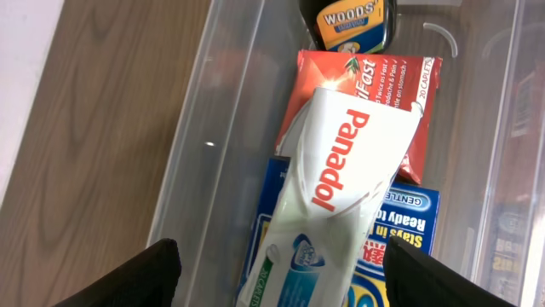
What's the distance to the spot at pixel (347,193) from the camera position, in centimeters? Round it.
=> It's roughly 12 cm from the lens.
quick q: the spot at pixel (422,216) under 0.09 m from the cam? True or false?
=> false
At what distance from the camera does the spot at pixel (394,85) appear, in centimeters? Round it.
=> Close to 15 cm.
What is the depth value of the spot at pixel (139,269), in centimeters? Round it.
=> Depth: 7 cm.
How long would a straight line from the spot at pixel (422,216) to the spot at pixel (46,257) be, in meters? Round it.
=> Around 0.36 m.
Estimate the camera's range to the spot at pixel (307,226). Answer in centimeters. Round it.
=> 13 cm.
